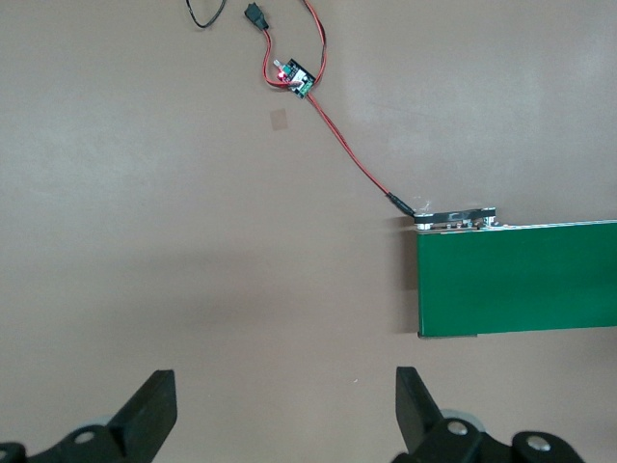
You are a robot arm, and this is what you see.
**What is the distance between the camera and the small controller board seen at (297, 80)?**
Roughly 54.5 cm

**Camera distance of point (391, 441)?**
Roughly 63.6 cm

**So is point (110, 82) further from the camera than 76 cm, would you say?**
No

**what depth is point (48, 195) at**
Roughly 59.3 cm

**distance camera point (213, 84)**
Roughly 55.9 cm

